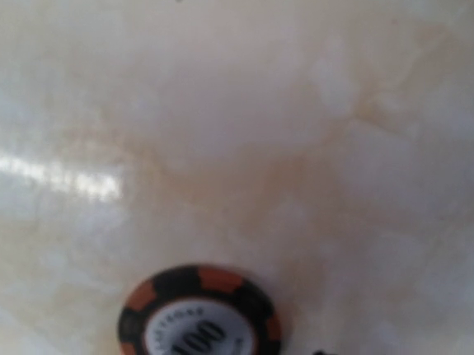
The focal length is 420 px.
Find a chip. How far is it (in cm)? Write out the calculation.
Pixel: (192, 310)
Edge pixels: (123, 310), (274, 310)
Span in pixels = 274 - 123 = 151 px
Actual span ≈ 3.6 cm
Distance = focal length * actual span / span in pixels = 420 * 3.6 / 151 = 10.0 cm
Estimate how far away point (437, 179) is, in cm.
8.7
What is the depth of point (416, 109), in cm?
8.2
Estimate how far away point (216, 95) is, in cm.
8.0
